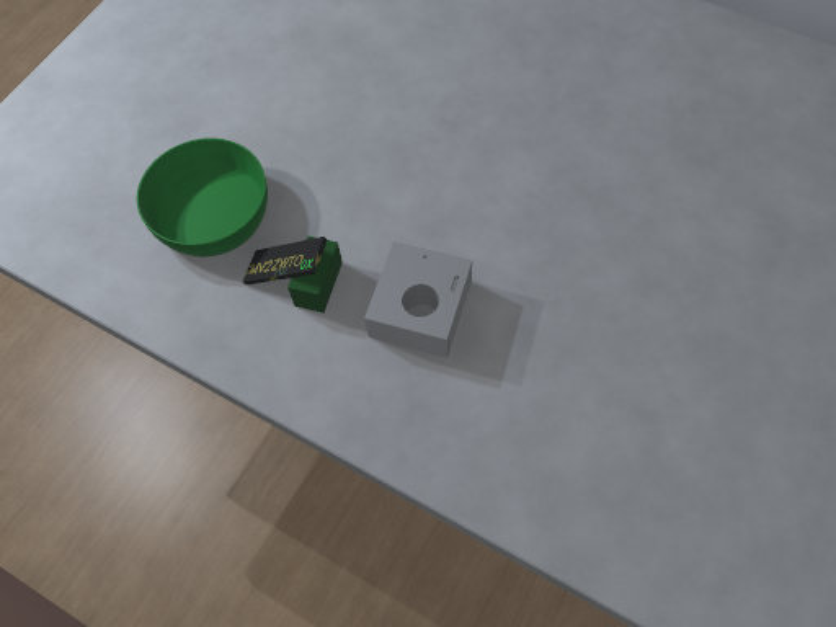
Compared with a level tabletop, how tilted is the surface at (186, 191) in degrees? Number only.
0
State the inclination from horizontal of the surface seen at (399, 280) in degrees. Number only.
1
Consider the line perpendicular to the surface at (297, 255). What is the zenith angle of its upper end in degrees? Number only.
35
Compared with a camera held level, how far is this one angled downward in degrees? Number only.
63
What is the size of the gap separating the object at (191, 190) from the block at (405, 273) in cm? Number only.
16.0
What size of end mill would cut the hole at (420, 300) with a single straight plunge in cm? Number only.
3.9
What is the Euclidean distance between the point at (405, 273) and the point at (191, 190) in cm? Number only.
30.2
